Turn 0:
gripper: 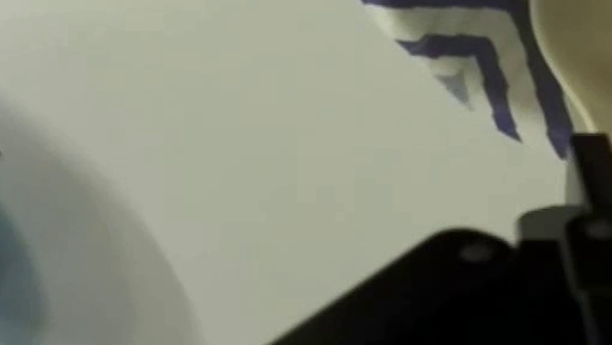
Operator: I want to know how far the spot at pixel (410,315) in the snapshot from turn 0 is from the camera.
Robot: about 10.6 cm
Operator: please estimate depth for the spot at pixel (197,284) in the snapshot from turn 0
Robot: about 36.2 cm
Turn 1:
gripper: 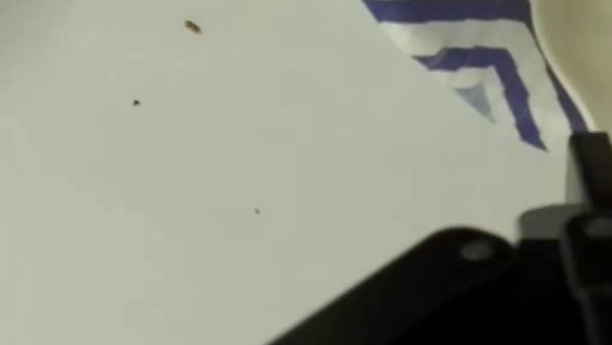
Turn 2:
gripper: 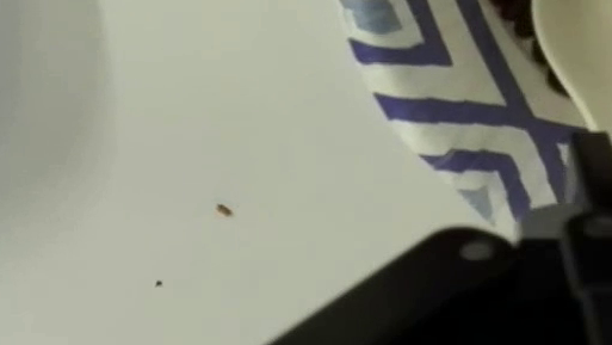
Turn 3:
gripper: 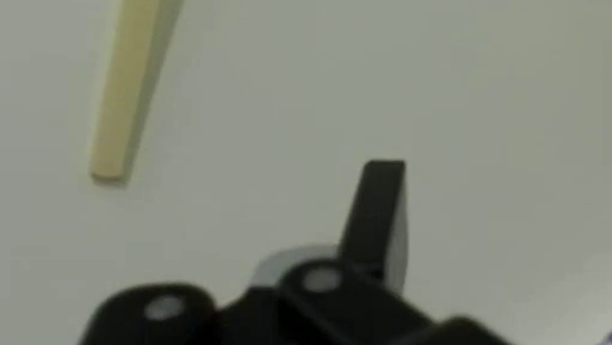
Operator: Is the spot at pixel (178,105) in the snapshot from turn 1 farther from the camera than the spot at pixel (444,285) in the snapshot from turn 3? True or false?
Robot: true
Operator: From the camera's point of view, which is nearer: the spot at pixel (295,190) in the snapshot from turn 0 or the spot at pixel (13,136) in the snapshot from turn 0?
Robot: the spot at pixel (295,190) in the snapshot from turn 0
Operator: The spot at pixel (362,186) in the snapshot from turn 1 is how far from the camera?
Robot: about 27.1 cm
